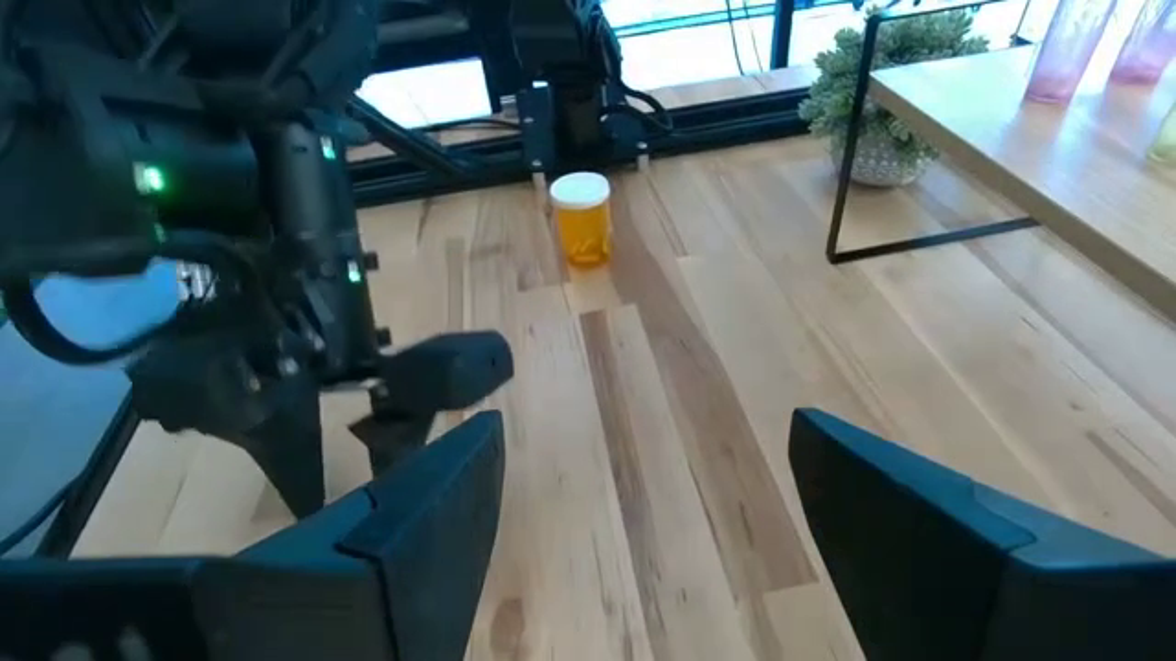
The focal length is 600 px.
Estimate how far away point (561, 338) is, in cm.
43.2
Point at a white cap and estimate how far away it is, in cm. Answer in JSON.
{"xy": [581, 186], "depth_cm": 46.1}
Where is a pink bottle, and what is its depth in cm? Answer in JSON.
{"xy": [1062, 54], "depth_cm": 30.7}
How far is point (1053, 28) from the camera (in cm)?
30.3
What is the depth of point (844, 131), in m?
0.494
